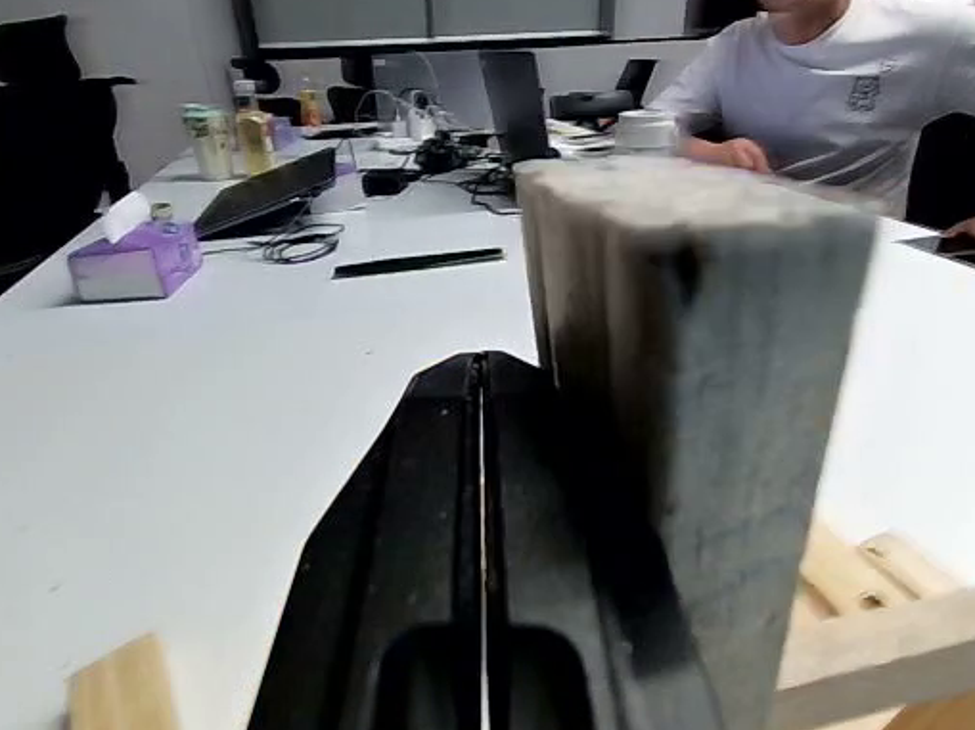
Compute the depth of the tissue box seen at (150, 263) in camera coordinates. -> 62.0 cm
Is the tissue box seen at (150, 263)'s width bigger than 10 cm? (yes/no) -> no
